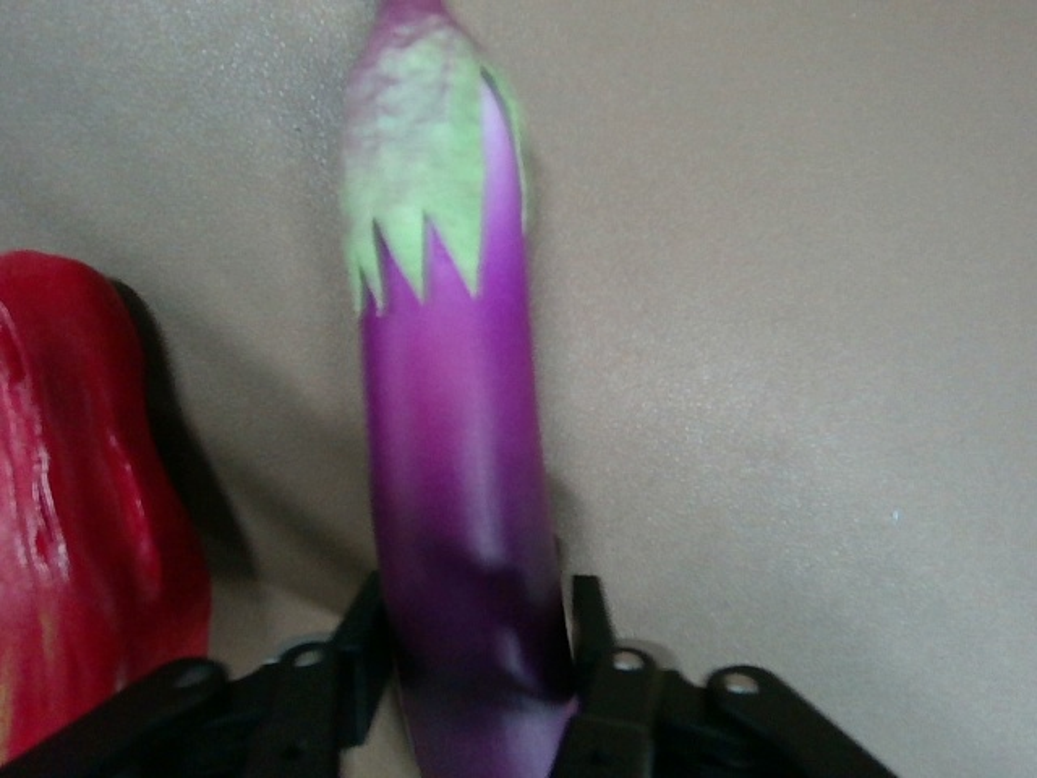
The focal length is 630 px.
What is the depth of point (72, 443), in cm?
12.0
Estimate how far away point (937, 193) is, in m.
0.15
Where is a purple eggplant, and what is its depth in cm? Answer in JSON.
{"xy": [433, 190], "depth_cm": 11.1}
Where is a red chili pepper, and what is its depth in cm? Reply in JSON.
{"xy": [102, 566], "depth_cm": 11.9}
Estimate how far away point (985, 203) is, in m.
0.16
